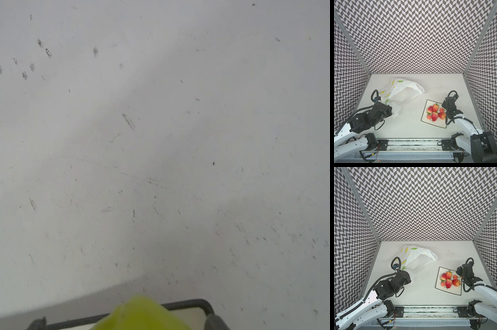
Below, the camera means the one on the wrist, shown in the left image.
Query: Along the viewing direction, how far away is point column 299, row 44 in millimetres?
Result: approx. 186 millimeters
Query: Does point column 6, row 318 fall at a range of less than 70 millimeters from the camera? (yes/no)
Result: no
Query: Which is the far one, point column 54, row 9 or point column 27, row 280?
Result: point column 54, row 9
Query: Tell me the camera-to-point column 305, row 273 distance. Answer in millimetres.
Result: approx. 147 millimeters
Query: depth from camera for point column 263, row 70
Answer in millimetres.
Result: approx. 185 millimeters
